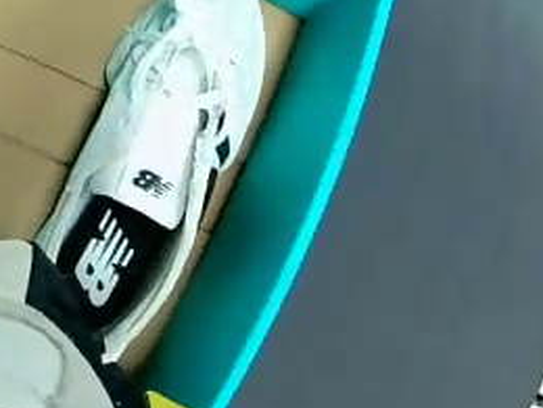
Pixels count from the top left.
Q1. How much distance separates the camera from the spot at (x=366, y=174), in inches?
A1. ~16.4 in

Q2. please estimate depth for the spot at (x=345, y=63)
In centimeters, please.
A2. ~26.6 cm

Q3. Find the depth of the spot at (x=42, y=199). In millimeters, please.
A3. ~291 mm

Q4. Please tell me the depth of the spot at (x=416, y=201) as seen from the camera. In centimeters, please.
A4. ~44.6 cm

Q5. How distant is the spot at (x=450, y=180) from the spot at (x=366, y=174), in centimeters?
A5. ~12.4 cm

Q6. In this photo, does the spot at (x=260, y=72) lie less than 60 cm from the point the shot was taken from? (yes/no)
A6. yes

